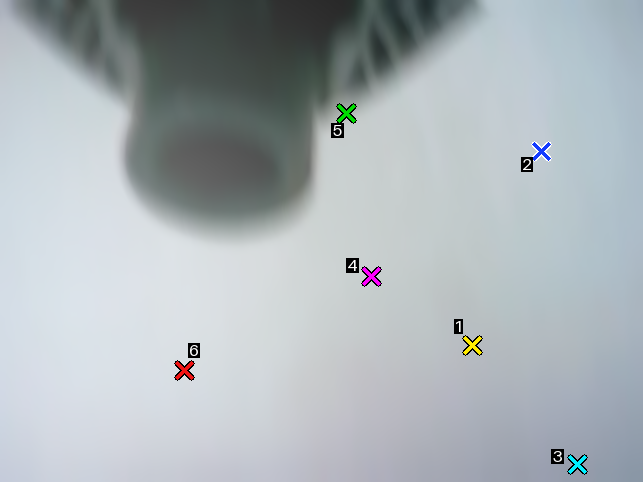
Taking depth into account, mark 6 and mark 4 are 132 millimeters apart.
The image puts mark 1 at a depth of 249 millimeters.
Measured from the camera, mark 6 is 281 millimeters away.
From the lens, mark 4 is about 252 millimeters away.
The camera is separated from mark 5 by 238 millimeters.
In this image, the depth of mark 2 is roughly 226 millimeters.
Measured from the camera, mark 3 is 250 millimeters away.
